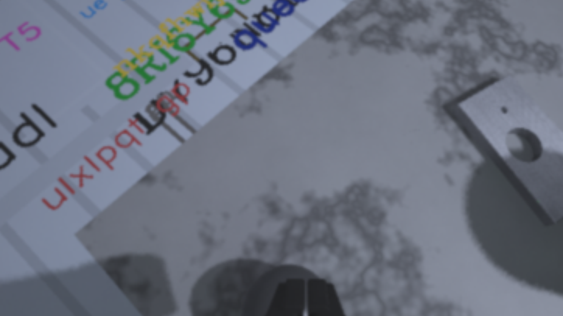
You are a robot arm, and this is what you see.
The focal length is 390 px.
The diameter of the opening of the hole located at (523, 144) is 2.3 centimetres.
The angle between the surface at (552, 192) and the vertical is 90 degrees.
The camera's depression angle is 70 degrees.
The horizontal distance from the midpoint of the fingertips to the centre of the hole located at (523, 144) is 16.6 centimetres.
